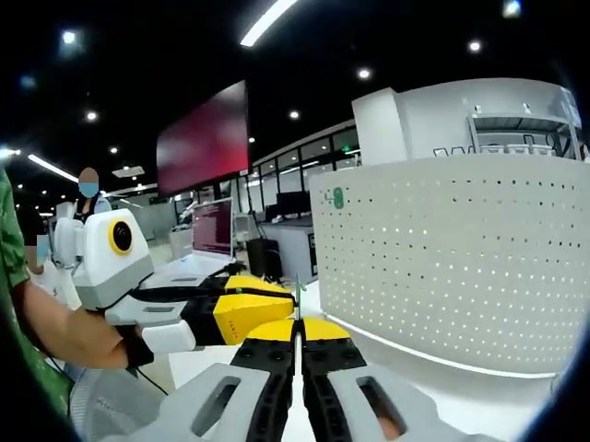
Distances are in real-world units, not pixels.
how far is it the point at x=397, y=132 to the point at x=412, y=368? 265.0 centimeters
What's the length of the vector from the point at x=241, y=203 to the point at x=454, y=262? 619.7 centimeters
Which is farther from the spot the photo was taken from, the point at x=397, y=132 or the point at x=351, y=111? the point at x=351, y=111
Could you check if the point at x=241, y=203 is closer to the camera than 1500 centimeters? yes
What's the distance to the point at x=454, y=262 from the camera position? 22.3 centimeters
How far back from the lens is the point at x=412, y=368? 24.8 centimeters
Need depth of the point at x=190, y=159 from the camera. 64.8 centimeters
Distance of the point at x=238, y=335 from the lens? 9.5 centimeters
